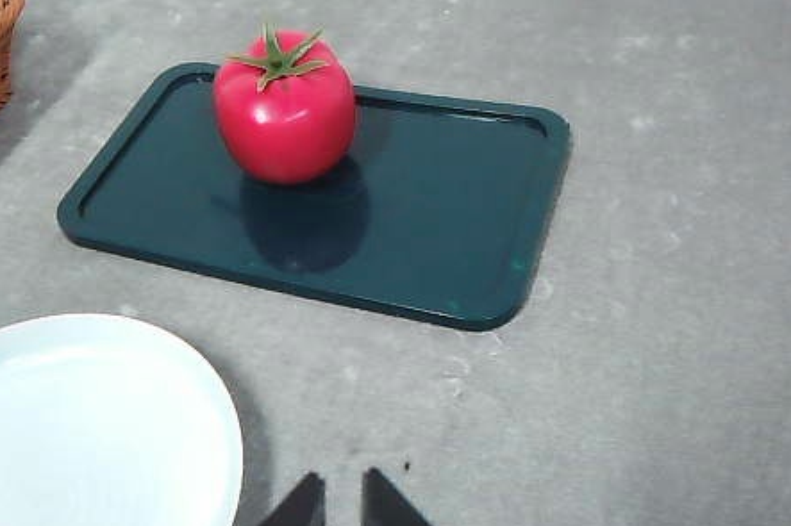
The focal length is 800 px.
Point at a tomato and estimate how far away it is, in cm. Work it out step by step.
Location: (286, 107)
Edge pixels: (242, 54), (333, 166)
Apparent span = sqrt((333 - 242)**2 + (166 - 54)**2) = 144 px
Physical span ~ 7.7 cm
Depth = focal length * physical span / apparent span = 800 * 7.7 / 144 = 42.8 cm
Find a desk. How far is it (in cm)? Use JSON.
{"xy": [681, 418], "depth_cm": 34.6}
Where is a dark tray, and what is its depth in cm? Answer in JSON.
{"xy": [434, 236], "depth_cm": 42.0}
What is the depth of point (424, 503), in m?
0.334
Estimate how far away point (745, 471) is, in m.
0.328
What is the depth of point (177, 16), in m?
0.585
